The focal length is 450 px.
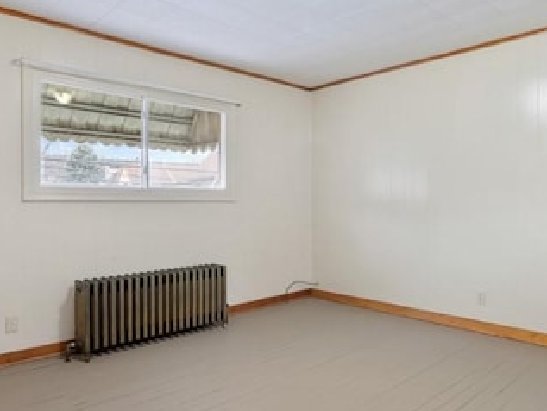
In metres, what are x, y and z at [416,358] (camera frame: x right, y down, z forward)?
(1.10, 1.16, 3.37)

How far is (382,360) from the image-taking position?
3.35 meters

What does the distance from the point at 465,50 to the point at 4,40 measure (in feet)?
12.6

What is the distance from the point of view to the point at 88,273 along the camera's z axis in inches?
151

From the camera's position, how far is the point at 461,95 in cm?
417

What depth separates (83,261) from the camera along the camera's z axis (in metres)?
3.80

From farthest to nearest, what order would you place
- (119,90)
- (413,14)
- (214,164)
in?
(214,164) > (119,90) > (413,14)

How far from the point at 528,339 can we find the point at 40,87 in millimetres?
4437

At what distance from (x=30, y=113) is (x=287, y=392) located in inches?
109

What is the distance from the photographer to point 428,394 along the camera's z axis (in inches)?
107

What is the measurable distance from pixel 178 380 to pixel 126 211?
1.65 meters

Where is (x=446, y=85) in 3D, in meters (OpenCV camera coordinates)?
(1.69, -1.16, 4.30)

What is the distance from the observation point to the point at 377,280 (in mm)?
4920

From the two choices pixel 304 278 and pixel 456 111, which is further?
pixel 304 278

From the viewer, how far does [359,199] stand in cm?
511

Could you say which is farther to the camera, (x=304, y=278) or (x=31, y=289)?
(x=304, y=278)

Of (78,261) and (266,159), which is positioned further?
(266,159)

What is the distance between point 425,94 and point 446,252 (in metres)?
1.60

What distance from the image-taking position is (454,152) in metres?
4.24

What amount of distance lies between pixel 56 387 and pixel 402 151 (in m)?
3.67

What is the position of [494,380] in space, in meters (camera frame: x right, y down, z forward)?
(1.47, 1.16, 2.92)

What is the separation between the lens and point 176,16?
11.4 feet

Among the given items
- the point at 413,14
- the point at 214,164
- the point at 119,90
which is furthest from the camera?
the point at 214,164
